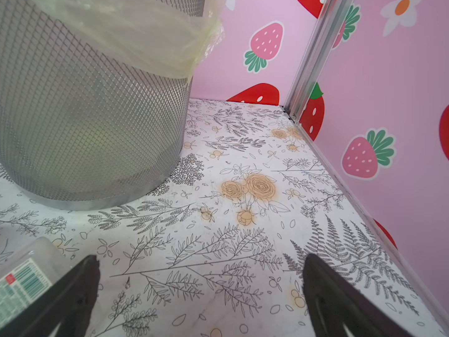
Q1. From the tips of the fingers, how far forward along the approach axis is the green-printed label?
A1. 2.8 cm

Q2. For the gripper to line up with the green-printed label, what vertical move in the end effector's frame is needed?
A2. 7.5 cm down

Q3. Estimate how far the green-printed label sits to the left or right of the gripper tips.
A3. 14.8 cm left

